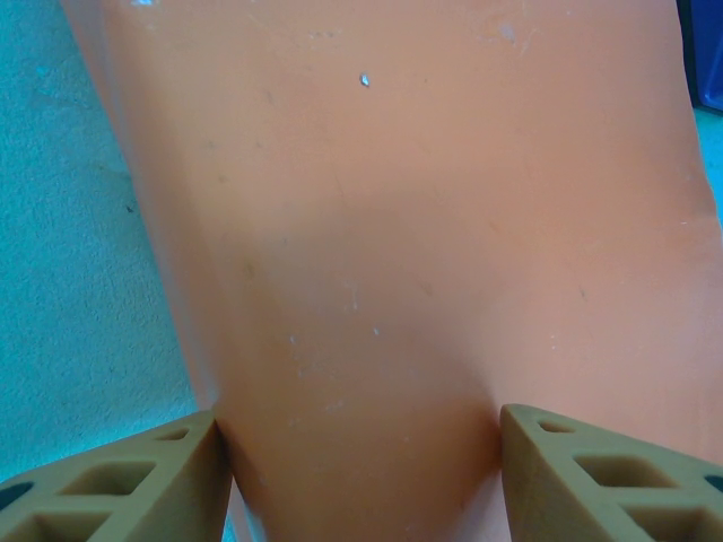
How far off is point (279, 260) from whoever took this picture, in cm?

8.0 cm

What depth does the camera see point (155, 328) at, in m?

0.121 m

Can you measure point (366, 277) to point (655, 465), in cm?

5.6 cm

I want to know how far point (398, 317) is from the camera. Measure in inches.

3.6 in

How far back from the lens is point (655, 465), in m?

0.066 m

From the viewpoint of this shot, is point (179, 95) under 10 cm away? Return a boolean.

true

